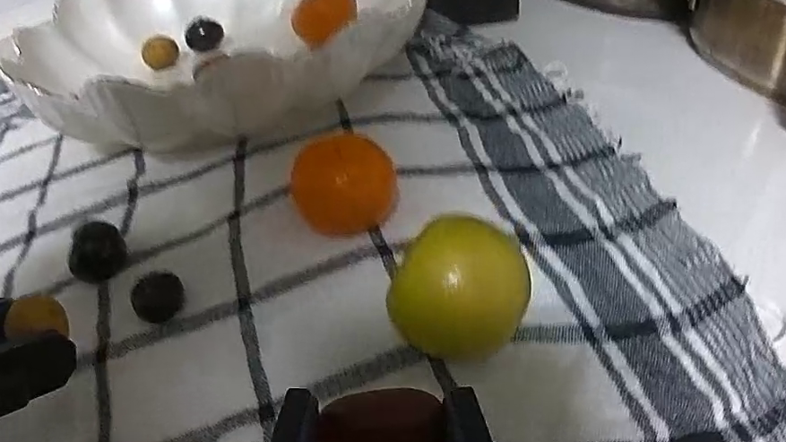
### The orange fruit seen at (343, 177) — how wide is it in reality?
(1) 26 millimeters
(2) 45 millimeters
(2)

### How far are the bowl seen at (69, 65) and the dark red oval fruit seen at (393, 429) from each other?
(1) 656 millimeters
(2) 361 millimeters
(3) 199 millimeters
(2)

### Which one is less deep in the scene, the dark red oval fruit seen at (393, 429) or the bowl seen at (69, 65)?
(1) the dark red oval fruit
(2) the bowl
(1)

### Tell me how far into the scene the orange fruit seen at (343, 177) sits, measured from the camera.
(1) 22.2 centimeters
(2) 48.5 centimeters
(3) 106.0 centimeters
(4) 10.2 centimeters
(1)

